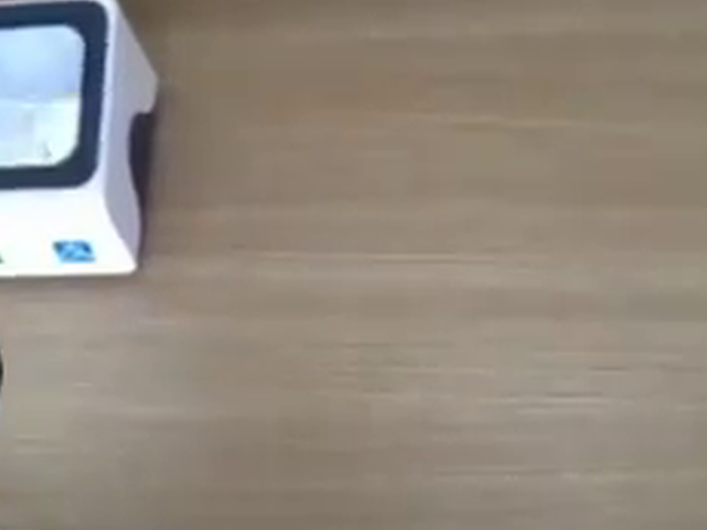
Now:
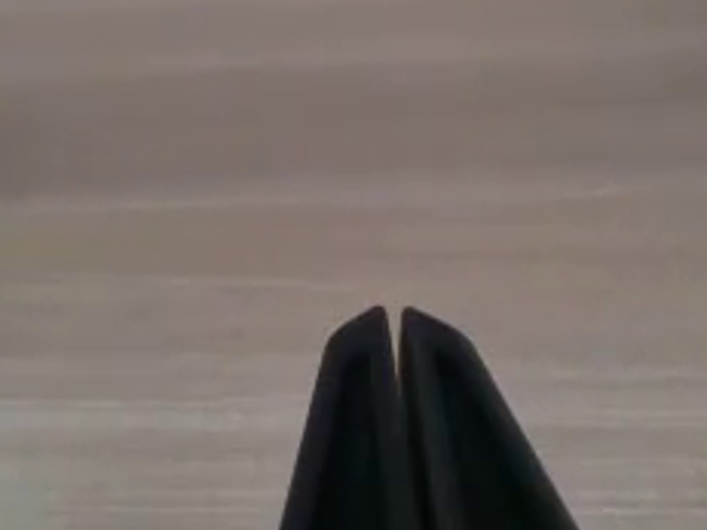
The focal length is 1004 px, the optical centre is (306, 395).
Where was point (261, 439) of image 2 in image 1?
[556, 299]
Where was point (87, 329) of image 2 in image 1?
[358, 175]
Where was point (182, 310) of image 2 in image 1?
[459, 155]
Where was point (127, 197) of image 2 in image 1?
[385, 23]
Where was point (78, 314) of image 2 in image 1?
[346, 158]
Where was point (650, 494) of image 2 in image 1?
out of view
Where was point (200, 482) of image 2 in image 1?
[495, 344]
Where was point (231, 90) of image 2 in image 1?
out of view
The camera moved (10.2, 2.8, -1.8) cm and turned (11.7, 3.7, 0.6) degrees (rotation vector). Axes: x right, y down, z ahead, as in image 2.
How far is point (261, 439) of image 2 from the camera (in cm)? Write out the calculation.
Match in image 1: (556, 299)
Lens distortion: small
Corrected for the turn = (556, 299) rotated by (-11.7, -3.7, -0.6) degrees = (488, 502)
Parallax in x = 488 - 261 = 227 px
Pixels from centre = 488 - 306 = 182 px
Depth = (focal length * move right - pixels from centre * move ahead) / parallax = (1004 * 10.2 - 182 * (-1.8)) / 227 = (10240.8 - (-327.6)) / 227 = 10568.4 / 227 = 46.6 cm
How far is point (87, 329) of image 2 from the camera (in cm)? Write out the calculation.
Match in image 1: (358, 175)
Lens distortion: small
Corrected for the turn = (358, 175) rotated by (-11.7, -3.7, -0.6) degrees = (291, 383)
Parallax in x = 291 - 87 = 204 px
Pixels from centre = 291 - 306 = -15 px
Depth = (focal length * move right - pixels from centre * move ahead) / parallax = (1004 * 10.2 - (-15) * (-1.8)) / 204 = (10240.8 - 27) / 204 = 10213.8 / 204 = 50.1 cm
